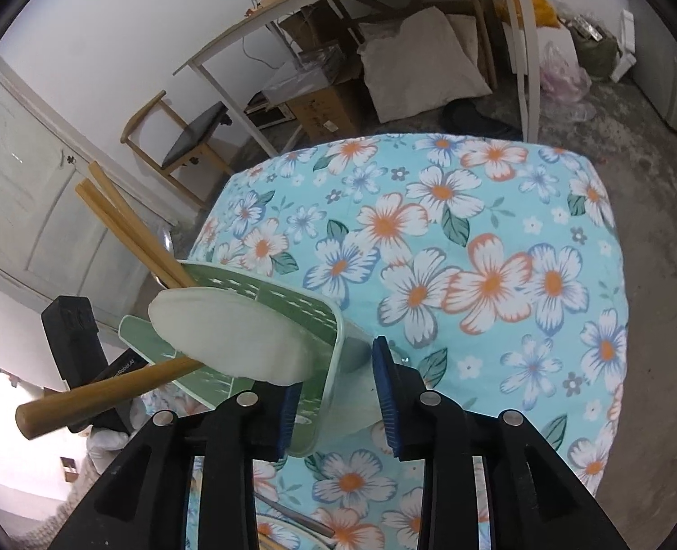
> What is the depth value of the surface at (x=492, y=398)?
(A) 15.8 centimetres
(B) 61.6 centimetres
(C) 31.2 centimetres
(D) 8.0 centimetres
A
> In terms of distance from the camera, does the surface at (x=477, y=325) exceed the surface at (x=507, y=72)?
(A) Yes
(B) No
B
> what is distance between the surface at (x=196, y=162) and the surface at (x=477, y=325)
(A) 134.3 centimetres
(B) 75.3 centimetres
A
> For the surface at (x=429, y=396) and the surface at (x=316, y=235), which is farther from the camera?
(A) the surface at (x=429, y=396)
(B) the surface at (x=316, y=235)
B
> Which one is more in the foreground, the surface at (x=265, y=242) or the surface at (x=196, y=162)?
(A) the surface at (x=196, y=162)
(B) the surface at (x=265, y=242)
B
> Any idea how far the surface at (x=265, y=242) is from the surface at (x=492, y=398)?
(A) 27.4 centimetres
(B) 40.4 centimetres
(C) 59.6 centimetres
(D) 88.0 centimetres
A
